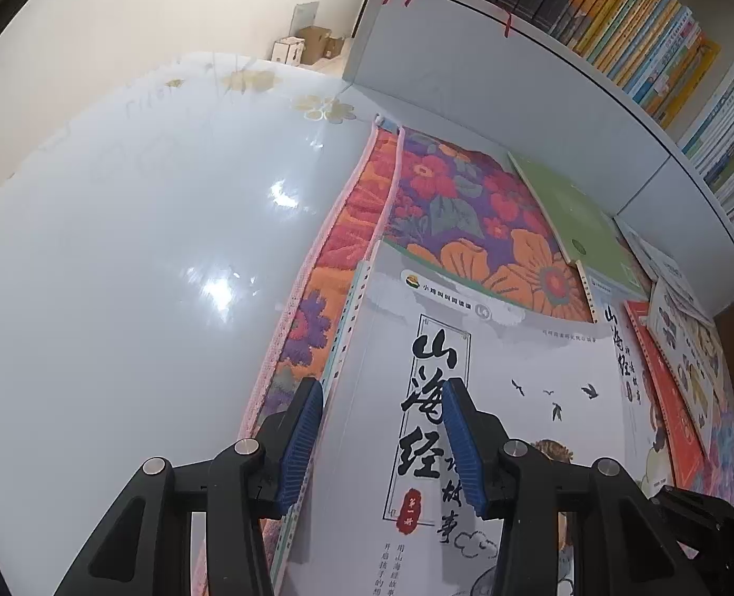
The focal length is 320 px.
### In this picture, how far from the camera is the spot at pixel (220, 133)? A rough figure will do.
In this image, the depth of the spot at pixel (220, 133) is roughly 0.24 m.

### how far is the white storybook @ (533, 359) from the light-green book @ (574, 215) in real life
A rough figure will do.
Straight-line distance, the light-green book @ (574, 215) to the white storybook @ (533, 359): 0.26 m.

### In this picture, how far from the camera is the light-green book @ (574, 215)? A rough figure will do.
The light-green book @ (574, 215) lies at roughly 0.32 m from the camera.

### What's the depth to the green-edged book @ (331, 373)? A rough figure will do.
Measured from the camera, the green-edged book @ (331, 373) is 0.13 m away.

### Is the white storybook @ (533, 359) at a shallower depth than the floral mat @ (462, 203)? (Y/N)
Y.

### The spot at pixel (342, 306) and the spot at pixel (321, 413): which one is nearer to the camera?
When the spot at pixel (342, 306) and the spot at pixel (321, 413) are compared by distance to the camera, the closer is the spot at pixel (321, 413).

### depth from camera for the spot at pixel (186, 208)
A rough figure will do.
The spot at pixel (186, 208) lies at roughly 0.19 m from the camera.

